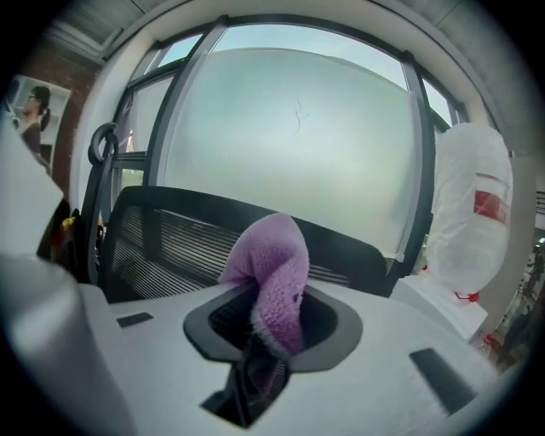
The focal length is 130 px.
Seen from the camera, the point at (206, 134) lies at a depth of 64.2 centimetres.
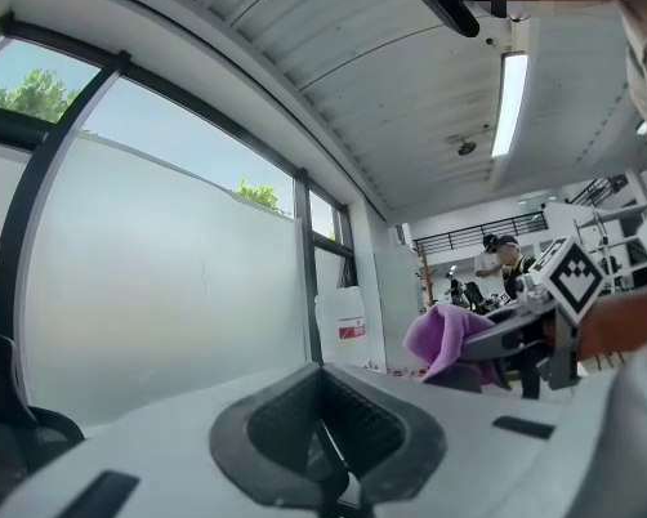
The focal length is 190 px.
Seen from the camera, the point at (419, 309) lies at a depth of 204.3 centimetres.
